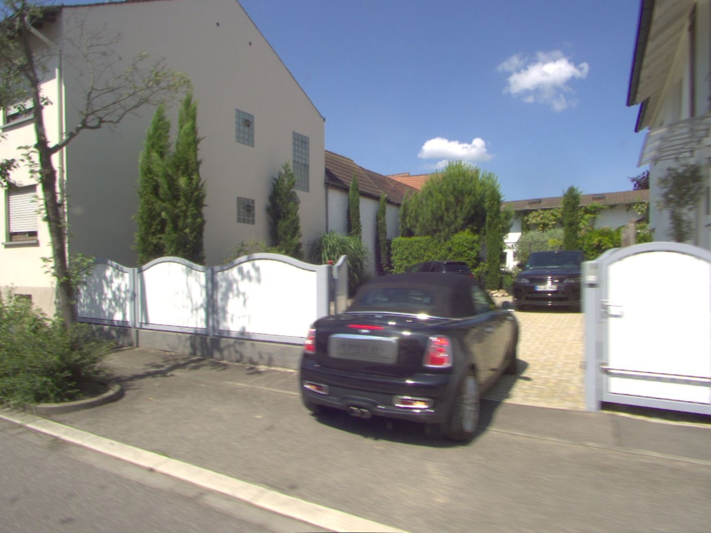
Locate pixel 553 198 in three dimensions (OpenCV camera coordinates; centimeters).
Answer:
(1412, -463, 3152)

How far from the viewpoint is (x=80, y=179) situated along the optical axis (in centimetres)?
948

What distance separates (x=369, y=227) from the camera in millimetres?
20540

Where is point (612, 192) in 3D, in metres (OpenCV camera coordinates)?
(17.46, -4.81, 30.15)

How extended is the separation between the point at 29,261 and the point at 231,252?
4977 millimetres

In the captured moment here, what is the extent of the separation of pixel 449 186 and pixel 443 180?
1.87ft

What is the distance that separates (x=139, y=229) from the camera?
1063cm

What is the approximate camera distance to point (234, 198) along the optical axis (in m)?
13.3

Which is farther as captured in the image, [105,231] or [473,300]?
[105,231]

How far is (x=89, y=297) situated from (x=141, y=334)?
1.94 metres

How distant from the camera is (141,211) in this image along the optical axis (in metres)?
9.67

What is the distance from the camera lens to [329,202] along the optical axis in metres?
17.6

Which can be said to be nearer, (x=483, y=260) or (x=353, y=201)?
(x=353, y=201)

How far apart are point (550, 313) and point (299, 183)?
9423mm

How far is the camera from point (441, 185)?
20735mm

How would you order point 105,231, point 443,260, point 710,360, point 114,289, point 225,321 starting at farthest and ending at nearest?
point 443,260 → point 105,231 → point 114,289 → point 225,321 → point 710,360

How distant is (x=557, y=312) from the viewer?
40.2ft

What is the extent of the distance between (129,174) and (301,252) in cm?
558

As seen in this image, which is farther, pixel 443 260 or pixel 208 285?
pixel 443 260

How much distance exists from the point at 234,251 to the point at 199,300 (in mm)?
6144

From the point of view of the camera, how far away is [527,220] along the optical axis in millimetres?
28381

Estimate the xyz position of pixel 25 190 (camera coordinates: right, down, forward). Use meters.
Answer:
(-7.92, -1.76, 10.34)

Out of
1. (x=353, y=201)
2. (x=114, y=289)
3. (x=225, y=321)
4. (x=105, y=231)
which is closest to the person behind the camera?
(x=225, y=321)
